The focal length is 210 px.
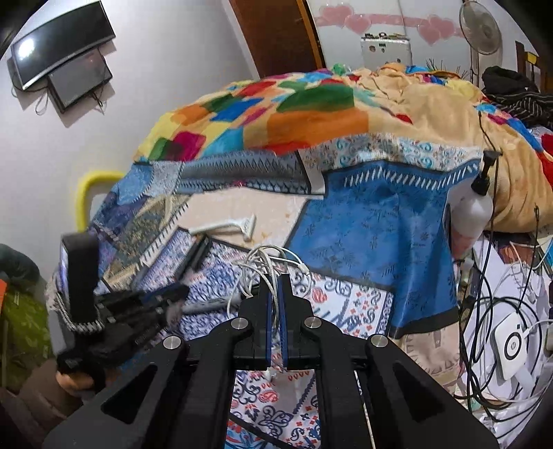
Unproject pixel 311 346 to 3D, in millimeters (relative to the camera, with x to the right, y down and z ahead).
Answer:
(16, 44, 70)

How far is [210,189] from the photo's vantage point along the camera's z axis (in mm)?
486

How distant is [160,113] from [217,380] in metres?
1.75

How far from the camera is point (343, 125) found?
1.004 ft

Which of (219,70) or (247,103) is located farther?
(219,70)

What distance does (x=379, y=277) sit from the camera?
186 millimetres

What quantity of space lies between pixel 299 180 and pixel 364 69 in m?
0.85

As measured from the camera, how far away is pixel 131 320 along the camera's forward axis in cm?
15.0

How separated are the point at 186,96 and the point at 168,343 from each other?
1976 mm

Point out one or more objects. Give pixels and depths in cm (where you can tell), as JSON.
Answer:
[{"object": "white pump bottle", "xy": [474, 211]}, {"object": "white charger", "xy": [512, 345]}, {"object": "razor", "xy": [226, 226], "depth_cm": 28.7}, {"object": "tangled white cable", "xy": [268, 266]}]

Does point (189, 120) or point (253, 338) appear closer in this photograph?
point (253, 338)

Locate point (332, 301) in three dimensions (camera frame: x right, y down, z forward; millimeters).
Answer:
(59, 69, 188)

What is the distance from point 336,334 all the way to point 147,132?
1653mm

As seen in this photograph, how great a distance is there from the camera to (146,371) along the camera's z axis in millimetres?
51

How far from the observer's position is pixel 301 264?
0.722 ft

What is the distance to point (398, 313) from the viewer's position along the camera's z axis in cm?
16.5

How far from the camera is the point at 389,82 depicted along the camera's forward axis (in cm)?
56.6

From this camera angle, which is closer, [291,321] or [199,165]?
[291,321]
